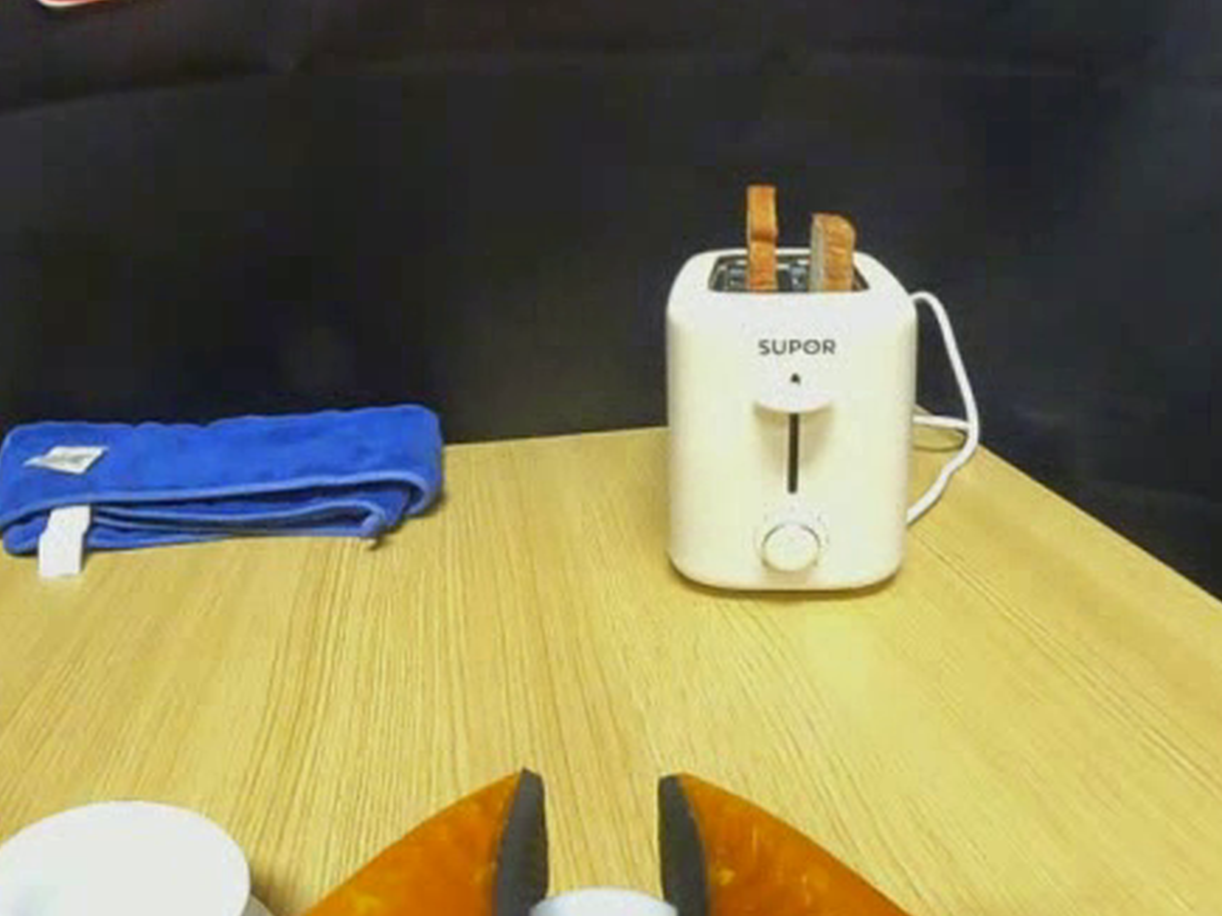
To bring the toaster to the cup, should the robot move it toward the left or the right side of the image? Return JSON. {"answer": "left"}
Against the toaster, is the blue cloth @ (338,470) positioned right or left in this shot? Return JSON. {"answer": "left"}
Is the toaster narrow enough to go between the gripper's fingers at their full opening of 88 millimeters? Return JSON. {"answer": false}
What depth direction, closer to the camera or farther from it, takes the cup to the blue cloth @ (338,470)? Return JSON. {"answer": "farther"}
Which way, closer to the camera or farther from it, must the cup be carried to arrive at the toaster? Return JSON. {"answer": "farther"}
